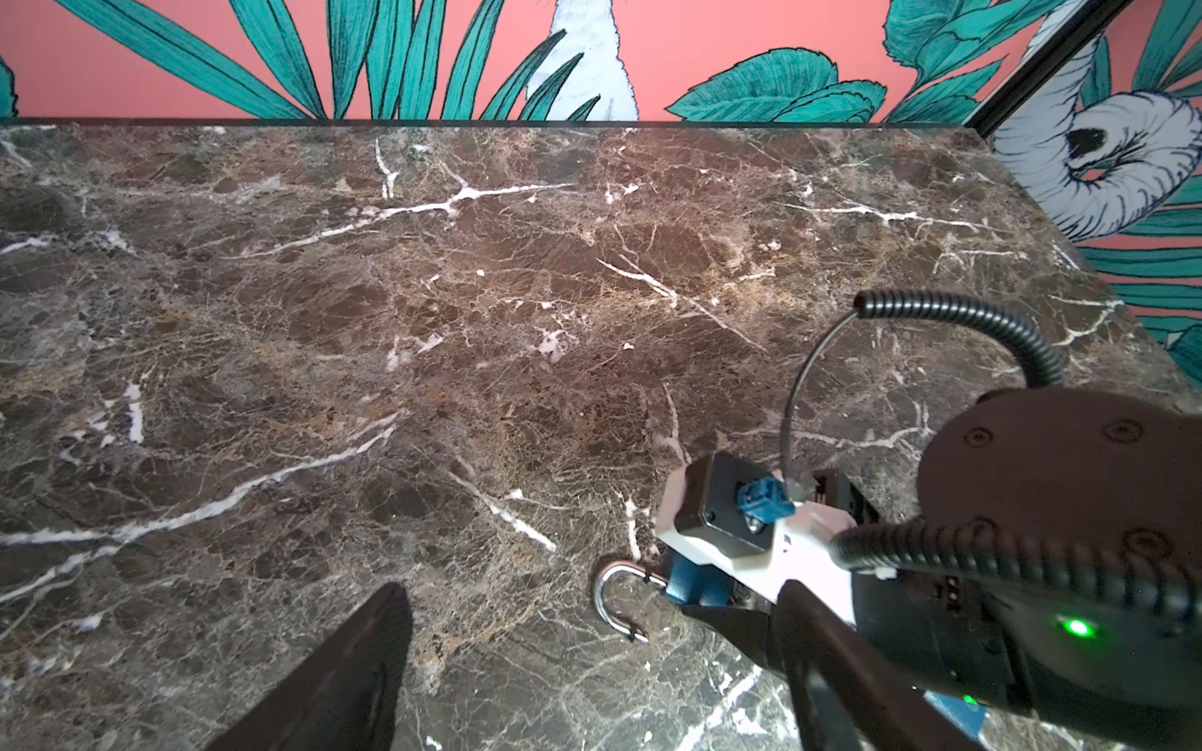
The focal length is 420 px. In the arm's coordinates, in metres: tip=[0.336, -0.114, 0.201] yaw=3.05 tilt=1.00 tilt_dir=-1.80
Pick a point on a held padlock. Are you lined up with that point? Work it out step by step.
Held padlock: at (698, 579)
Where the gripper would land, going straight down: (522, 616)
Gap right in the picture ≈ 0.107 m
Gap up in the picture ≈ 0.017 m
Picture right, in the arm's axes = (cos(yaw), sin(yaw)) = (cos(3.05), sin(3.05)) = (-0.996, 0.091)
Picture up, in the arm's axes = (-sin(yaw), cos(yaw)) = (-0.091, -0.996)
Move = gap right · picture right + gap up · picture up = 0.107 · (-0.996, 0.091) + 0.017 · (-0.091, -0.996) = (-0.108, -0.007) m
Goal = tip + move = (0.336, -0.114) + (-0.108, -0.007) = (0.228, -0.121) m
Distance to move = √((-0.108)² + (-0.007)²) = 0.108 m
Lined up (within 0.02 m)? 0.108 ≥ 0.02, so no
